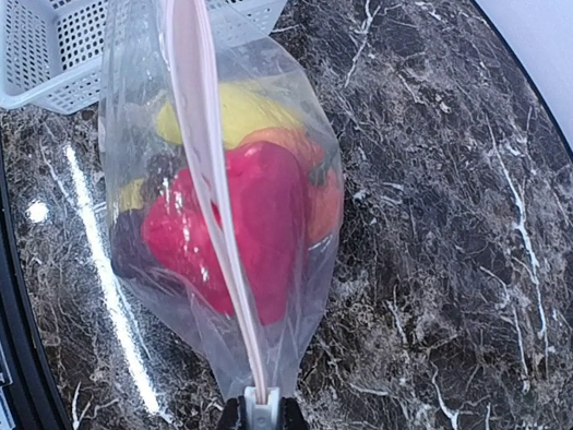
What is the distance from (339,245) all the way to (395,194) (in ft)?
0.272

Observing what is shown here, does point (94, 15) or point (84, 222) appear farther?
point (94, 15)

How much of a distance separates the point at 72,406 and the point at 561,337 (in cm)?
57.2

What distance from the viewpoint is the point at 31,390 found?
31.2 cm

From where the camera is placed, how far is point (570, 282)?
0.378m

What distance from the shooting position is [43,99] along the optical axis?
0.314 m

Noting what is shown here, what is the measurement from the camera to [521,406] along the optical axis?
34.1cm

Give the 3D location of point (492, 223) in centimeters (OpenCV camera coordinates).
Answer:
(23.9, 0.8, 38.8)

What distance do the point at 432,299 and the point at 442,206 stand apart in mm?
101

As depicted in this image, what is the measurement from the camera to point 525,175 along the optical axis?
1.332 feet

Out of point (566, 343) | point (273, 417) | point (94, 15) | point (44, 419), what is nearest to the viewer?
point (273, 417)

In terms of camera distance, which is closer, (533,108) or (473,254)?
(473,254)

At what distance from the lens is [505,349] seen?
35.6 cm

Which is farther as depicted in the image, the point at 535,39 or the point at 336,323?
the point at 535,39

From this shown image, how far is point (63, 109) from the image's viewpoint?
0.362m

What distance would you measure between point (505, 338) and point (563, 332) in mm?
98

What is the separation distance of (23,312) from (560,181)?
683 millimetres

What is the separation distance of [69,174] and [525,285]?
0.542m

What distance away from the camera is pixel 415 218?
0.383 metres

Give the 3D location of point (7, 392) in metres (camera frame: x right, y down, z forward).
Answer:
(-0.314, 0.201, 0.306)

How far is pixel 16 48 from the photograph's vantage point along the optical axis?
328 mm

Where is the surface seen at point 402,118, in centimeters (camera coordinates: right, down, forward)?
(13.5, -11.1, 41.1)

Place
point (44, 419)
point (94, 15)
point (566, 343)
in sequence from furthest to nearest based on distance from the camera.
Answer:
point (94, 15), point (566, 343), point (44, 419)
